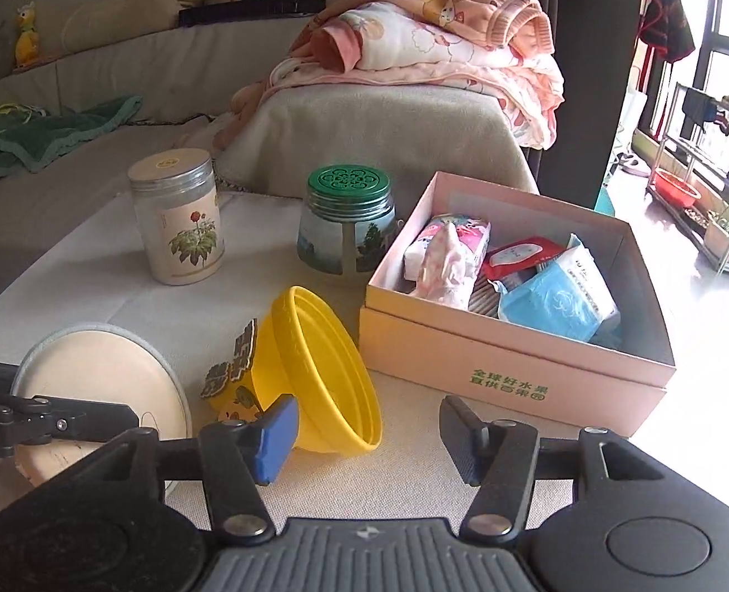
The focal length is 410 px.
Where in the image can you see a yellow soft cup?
[318, 369]

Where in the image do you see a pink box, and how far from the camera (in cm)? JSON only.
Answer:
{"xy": [640, 369], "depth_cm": 19.7}

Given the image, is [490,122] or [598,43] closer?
[490,122]

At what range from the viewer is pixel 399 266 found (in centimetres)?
29.3

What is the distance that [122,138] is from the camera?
0.877 metres

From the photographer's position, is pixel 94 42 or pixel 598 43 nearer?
pixel 598 43

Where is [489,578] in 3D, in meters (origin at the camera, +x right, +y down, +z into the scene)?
(0.015, 0.035, 0.041)

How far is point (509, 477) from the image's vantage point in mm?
69

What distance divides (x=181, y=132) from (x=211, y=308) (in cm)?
77.2

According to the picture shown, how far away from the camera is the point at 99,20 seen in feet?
2.779

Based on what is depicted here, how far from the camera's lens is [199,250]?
32.7 cm

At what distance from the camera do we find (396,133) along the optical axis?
0.383 meters

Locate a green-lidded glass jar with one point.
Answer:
(348,220)

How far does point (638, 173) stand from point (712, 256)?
1077 mm

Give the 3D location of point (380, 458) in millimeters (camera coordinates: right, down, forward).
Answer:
(9, 92, 223)

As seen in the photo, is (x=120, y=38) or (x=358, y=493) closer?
(x=358, y=493)

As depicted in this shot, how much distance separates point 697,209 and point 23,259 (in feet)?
9.657

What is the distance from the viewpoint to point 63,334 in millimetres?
166

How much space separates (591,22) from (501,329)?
0.843 meters

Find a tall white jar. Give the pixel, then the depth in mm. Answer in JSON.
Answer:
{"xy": [178, 220], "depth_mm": 299}

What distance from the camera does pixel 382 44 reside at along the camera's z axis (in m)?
0.354
